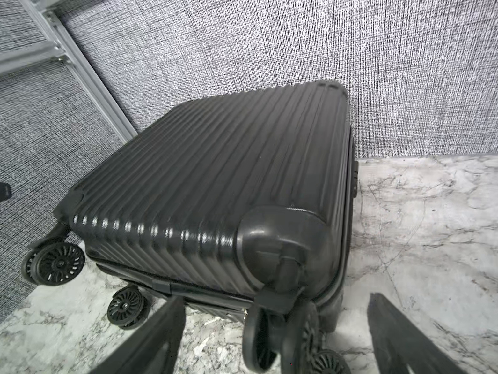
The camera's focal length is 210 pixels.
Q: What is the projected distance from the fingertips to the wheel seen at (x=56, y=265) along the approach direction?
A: approximately 5.6 in
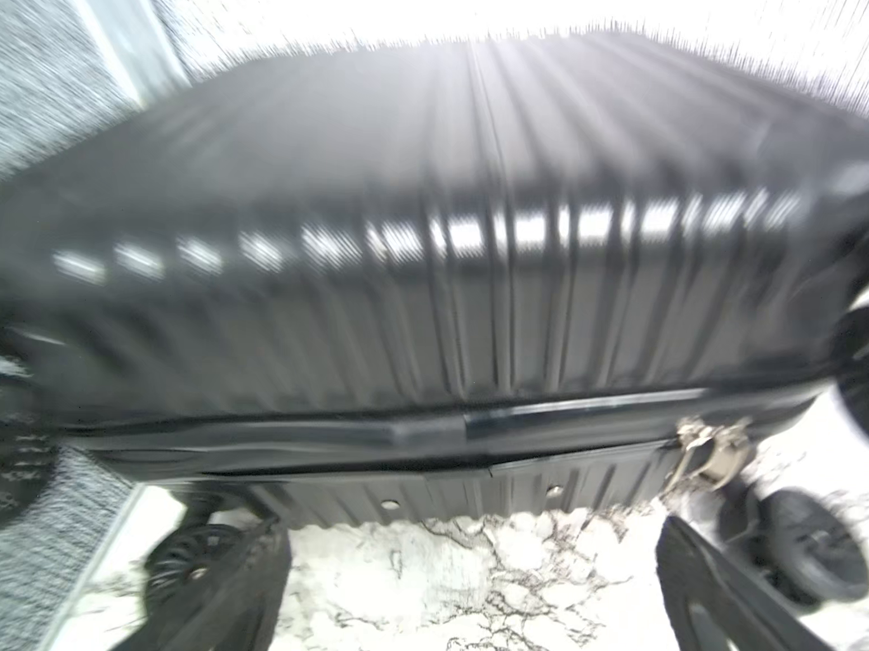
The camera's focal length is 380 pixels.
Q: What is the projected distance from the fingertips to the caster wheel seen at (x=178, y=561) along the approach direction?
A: approximately 2.5 in
